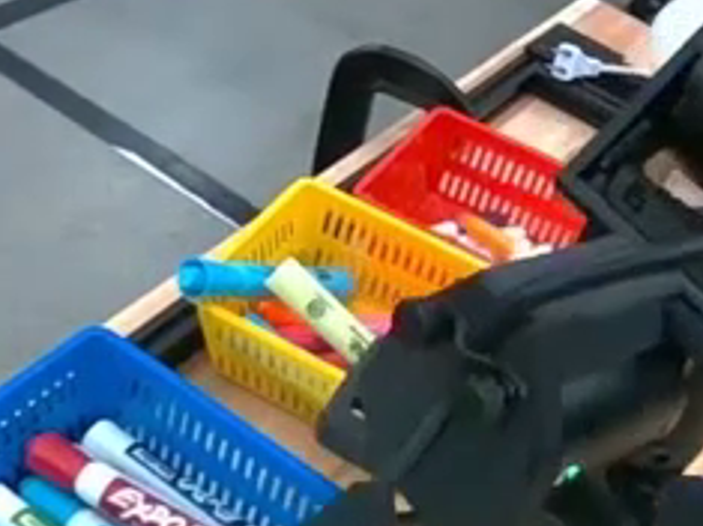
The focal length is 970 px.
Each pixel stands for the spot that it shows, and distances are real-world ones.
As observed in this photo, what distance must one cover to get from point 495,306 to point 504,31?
8.063 ft

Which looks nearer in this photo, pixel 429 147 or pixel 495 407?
pixel 495 407

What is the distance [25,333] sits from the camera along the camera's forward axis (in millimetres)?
1592

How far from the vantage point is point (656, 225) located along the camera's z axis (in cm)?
24.5

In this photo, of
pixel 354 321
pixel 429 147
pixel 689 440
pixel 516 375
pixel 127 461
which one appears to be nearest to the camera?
pixel 516 375

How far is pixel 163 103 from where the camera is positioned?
2096mm

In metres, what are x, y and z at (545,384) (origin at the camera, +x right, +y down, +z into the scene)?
(0.045, 0.028, 0.218)

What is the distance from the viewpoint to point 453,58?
2429 millimetres

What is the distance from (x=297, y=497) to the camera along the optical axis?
391 millimetres

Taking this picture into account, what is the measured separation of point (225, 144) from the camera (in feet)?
6.661

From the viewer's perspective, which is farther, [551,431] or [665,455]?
[665,455]

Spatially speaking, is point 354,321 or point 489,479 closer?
point 489,479

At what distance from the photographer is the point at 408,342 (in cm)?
24.1

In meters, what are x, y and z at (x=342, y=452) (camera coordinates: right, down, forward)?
(-0.003, 0.067, 0.340)

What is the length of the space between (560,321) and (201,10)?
2.283 metres

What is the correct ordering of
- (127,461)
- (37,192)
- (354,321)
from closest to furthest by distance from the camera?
1. (127,461)
2. (354,321)
3. (37,192)

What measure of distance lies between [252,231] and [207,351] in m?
0.064

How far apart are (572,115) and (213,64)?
161.6cm

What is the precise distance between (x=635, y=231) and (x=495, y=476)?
0.238ft

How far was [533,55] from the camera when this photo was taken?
29.08 inches

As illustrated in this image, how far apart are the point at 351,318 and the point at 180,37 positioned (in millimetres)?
1940

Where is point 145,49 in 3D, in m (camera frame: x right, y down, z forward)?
(-0.444, -0.463, 2.233)

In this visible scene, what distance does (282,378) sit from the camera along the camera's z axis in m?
0.453
